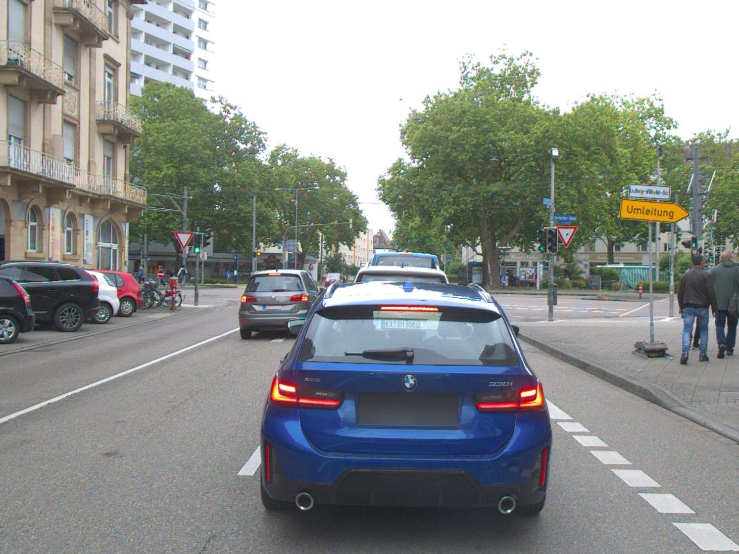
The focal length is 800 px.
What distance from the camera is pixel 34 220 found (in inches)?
1325

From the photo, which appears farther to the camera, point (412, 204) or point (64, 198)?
point (412, 204)

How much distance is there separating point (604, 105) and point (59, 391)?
69.5 m

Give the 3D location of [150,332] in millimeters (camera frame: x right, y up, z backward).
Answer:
(-5816, -1409, -21644)

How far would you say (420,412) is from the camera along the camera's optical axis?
4382 millimetres

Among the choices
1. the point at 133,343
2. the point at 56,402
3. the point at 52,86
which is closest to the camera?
the point at 56,402

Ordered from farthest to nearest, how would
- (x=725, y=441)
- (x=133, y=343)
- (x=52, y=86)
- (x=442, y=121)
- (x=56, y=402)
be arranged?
(x=442, y=121) > (x=52, y=86) > (x=133, y=343) > (x=56, y=402) > (x=725, y=441)

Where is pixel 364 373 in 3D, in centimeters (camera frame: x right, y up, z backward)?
(-3, -50, -431)

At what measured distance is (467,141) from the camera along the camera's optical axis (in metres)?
68.2

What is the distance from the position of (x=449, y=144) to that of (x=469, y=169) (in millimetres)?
4935

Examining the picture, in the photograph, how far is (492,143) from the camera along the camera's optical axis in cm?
6943

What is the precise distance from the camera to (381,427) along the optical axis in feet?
14.1

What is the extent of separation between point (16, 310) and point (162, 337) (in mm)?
3456

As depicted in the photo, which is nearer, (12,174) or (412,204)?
(12,174)

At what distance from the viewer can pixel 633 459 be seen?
6.67 meters

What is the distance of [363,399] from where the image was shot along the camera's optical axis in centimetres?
436

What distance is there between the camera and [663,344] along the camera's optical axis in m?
16.1

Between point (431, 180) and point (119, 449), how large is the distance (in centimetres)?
6310

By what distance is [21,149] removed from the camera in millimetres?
32199

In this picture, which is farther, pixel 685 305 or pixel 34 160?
pixel 34 160

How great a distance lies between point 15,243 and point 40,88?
19.2 ft

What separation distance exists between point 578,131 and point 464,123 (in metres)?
10.3

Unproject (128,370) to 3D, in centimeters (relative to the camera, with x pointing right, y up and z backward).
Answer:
(-386, -143, -1313)
